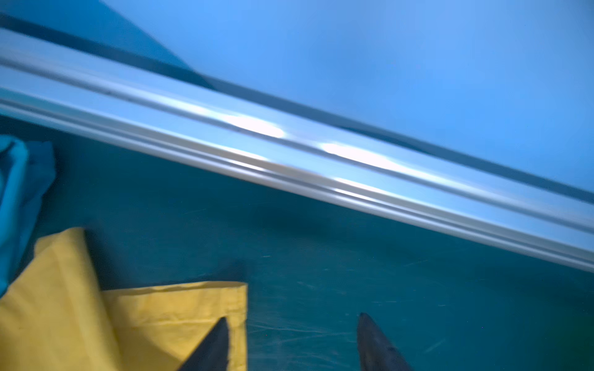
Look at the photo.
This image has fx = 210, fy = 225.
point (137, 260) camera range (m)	0.16
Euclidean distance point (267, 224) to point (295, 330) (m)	0.08
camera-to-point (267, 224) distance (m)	0.18
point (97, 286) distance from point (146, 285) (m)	0.03
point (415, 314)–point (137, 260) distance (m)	0.23
